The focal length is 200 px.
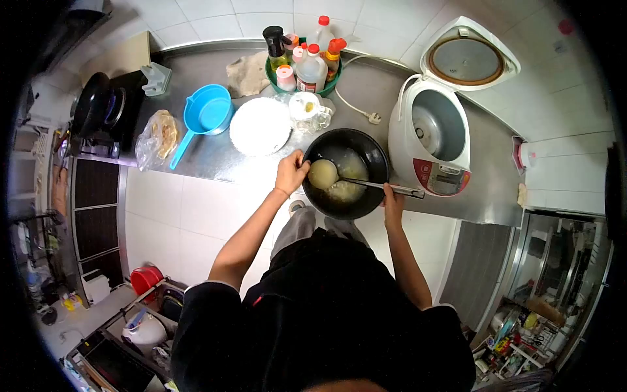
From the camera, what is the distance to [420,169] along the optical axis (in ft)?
1.463

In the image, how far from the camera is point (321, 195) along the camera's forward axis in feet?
1.986

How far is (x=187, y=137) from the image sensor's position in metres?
0.526

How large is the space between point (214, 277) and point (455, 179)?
0.633 metres

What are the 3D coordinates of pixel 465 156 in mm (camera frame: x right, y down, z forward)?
(474, -118, 492)

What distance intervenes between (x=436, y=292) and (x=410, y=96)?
2.098 m

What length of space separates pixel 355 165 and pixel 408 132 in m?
0.209

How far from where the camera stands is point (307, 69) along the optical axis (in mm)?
461

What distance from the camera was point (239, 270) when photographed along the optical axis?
361 millimetres

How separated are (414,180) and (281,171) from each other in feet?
1.100

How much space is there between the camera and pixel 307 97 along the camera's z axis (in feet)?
1.637

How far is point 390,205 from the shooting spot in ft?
1.497

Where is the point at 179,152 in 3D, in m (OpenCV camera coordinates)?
(-0.432, -0.132, 0.522)

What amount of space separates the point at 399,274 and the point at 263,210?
1.157 feet

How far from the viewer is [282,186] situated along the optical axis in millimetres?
435

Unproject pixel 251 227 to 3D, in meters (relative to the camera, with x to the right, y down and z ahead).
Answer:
(-0.128, 0.068, 0.384)

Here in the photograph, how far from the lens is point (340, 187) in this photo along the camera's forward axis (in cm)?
62.6

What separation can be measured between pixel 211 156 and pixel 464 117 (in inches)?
34.15
